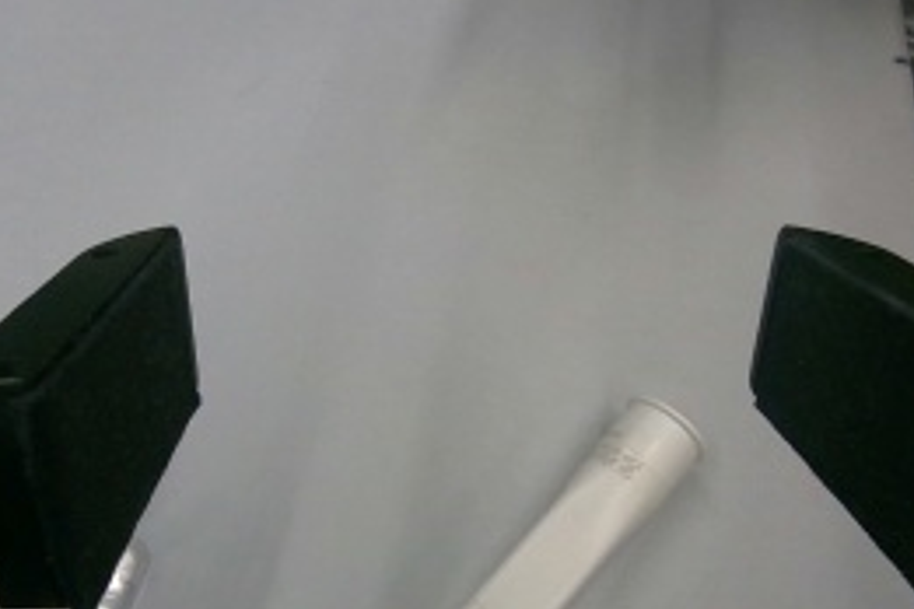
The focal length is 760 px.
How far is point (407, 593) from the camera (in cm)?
22.1
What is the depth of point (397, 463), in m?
0.240
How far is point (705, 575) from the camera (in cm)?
21.9
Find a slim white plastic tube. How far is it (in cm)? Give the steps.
Pixel: (649, 449)
Endpoints: (546, 515), (601, 560)
Span in the image = √((601 - 546)² + (560 - 515)²) = 71 px
Physical span ≈ 1.8 cm
Distance = focal length · physical span / span in the image = 760 · 1.8 / 71 = 19.3 cm
